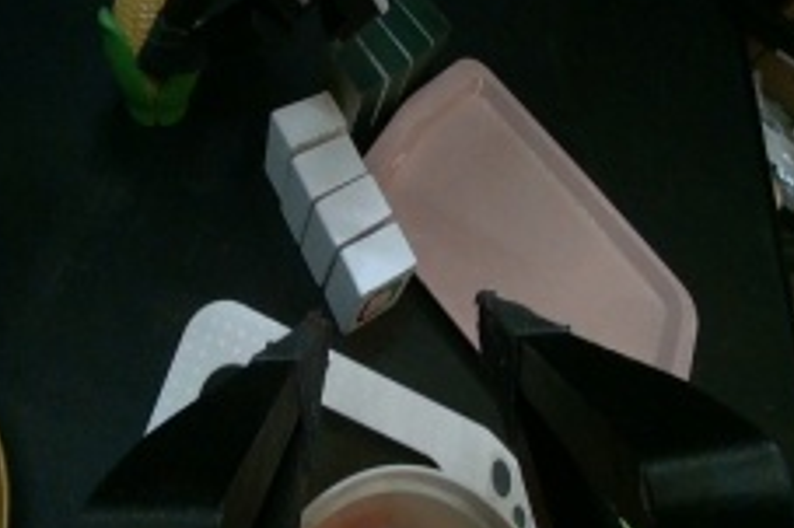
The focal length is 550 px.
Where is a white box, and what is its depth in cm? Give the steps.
Position in the image: (372, 274)
Opposite edges: (325, 299), (413, 255)
Apparent size = √((413 - 325)² + (299 - 255)²) = 98 px
Physical size ≈ 4.7 cm
Depth = focal length × physical size / apparent size = 550 × 4.7 / 98 = 26.4 cm
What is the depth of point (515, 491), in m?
0.24
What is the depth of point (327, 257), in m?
0.26
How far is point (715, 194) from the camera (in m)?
0.42
